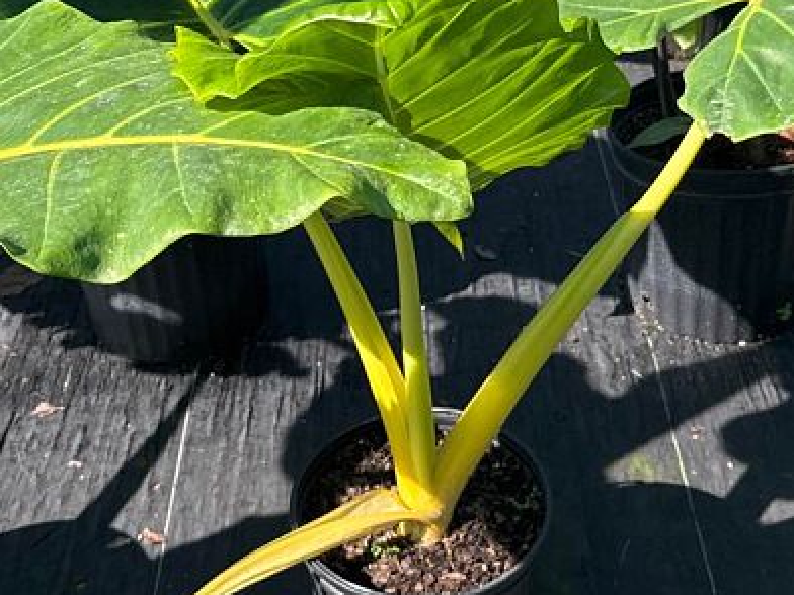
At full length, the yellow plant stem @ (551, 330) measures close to 0.4 meters.
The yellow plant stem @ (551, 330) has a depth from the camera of 1.4 meters.
